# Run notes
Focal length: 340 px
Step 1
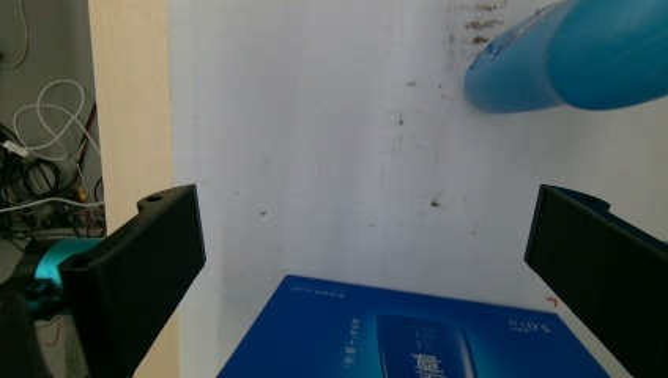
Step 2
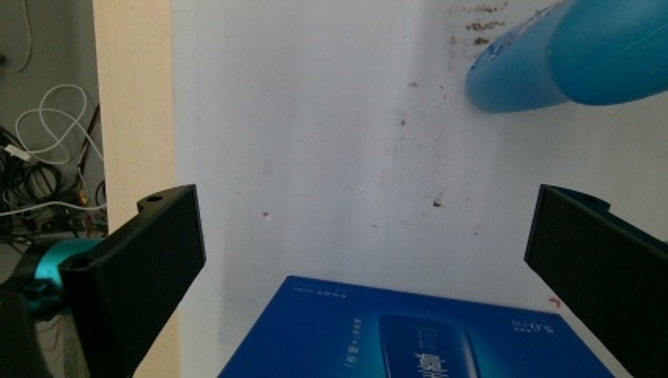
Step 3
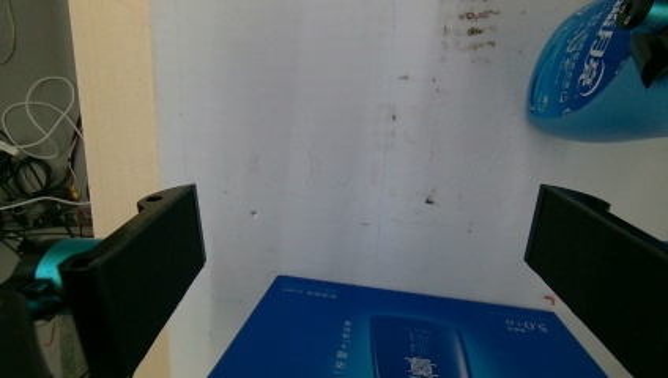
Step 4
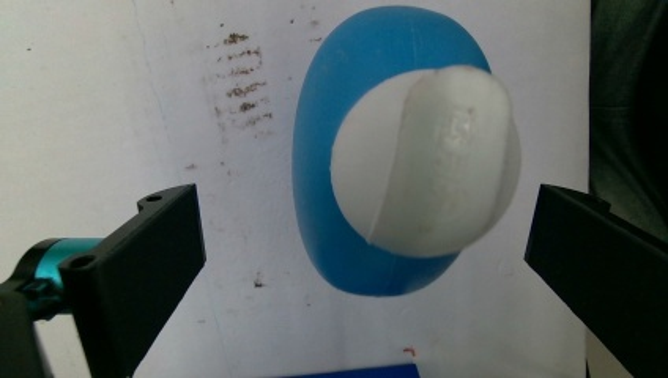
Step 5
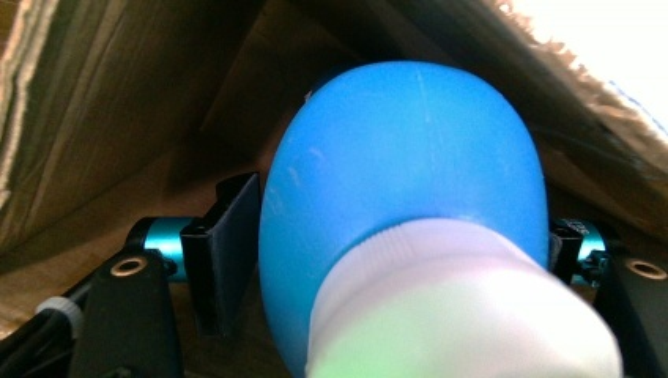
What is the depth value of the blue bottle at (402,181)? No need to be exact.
7 cm
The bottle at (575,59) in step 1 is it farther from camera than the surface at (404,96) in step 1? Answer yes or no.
No
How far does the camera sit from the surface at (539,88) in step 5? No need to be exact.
6 cm
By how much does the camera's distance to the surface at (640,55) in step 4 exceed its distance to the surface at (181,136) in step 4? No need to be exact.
8 cm
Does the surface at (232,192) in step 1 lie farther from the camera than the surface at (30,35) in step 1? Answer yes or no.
No
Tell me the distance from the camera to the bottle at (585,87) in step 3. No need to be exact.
19 cm
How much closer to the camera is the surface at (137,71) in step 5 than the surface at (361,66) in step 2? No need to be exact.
20 cm
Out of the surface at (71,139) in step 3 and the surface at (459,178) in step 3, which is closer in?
The surface at (459,178) in step 3
